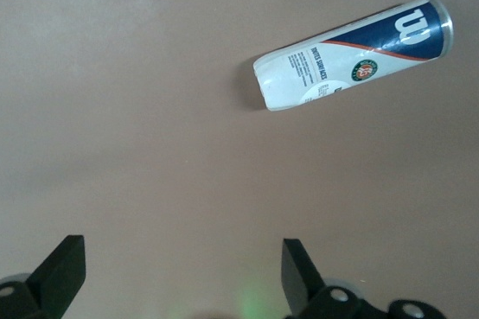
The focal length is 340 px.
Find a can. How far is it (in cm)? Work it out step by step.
Location: (406, 35)
Endpoints: (260, 85), (450, 20)
Apparent size = √((450 − 260)² + (85 − 20)²) = 201 px
Physical size ≈ 21.5 cm
Distance from the camera = focal length × physical size ÷ apparent size = 340 × 21.5 ÷ 201 = 36.4 cm
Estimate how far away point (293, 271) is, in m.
0.131
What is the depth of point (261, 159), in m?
0.511
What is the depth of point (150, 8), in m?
0.436
